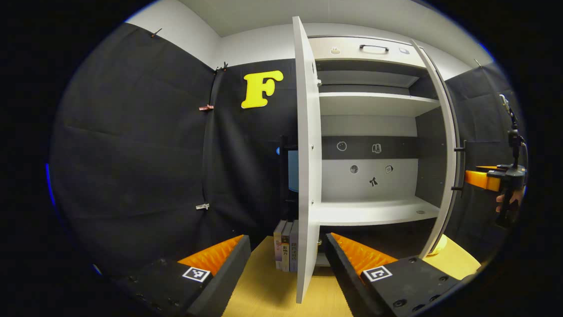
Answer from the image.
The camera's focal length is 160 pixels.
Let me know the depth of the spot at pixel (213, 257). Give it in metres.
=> 0.092 meters.
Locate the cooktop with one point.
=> Can't see any cooktop.
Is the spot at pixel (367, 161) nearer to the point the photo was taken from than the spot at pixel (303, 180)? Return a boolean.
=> False
